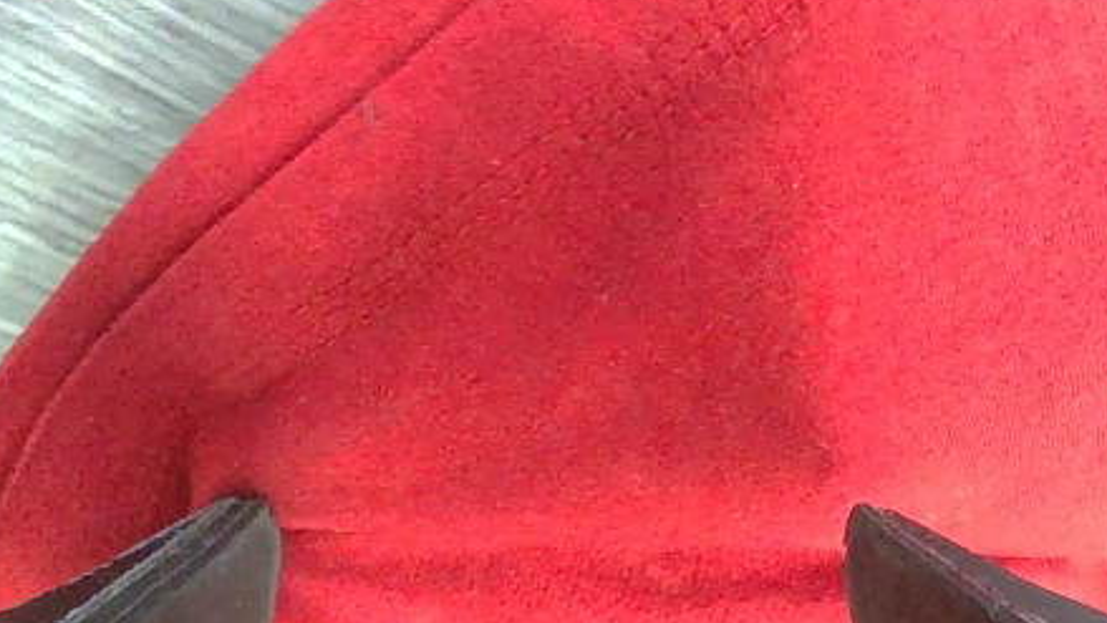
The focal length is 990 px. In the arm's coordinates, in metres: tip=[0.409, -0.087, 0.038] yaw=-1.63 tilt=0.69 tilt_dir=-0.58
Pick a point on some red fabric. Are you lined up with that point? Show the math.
Red fabric: at (775, 165)
Going straight down, the gripper lands at: (533, 508)
Gap right in the image ≈ 0.036 m
Gap up in the image ≈ 0.053 m
Image right, in the arm's axes = (cos(yaw), sin(yaw)) = (cos(-1.63), sin(-1.63)) = (-0.059, -0.998)
Image up, in the arm's axes = (-sin(yaw), cos(yaw)) = (0.998, -0.059)
Move = gap right × image right + gap up × image up = 0.036 × (-0.059, -0.998) + 0.053 × (0.998, -0.059) = (0.051, -0.039) m
New position = tip + move = (0.409, -0.087) + (0.051, -0.039) = (0.460, -0.126) m
Distance to move = √(0.051² + (-0.039)²) = 0.064 m
Lined up (within 0.02 m)? 0.064 ≥ 0.02, so no
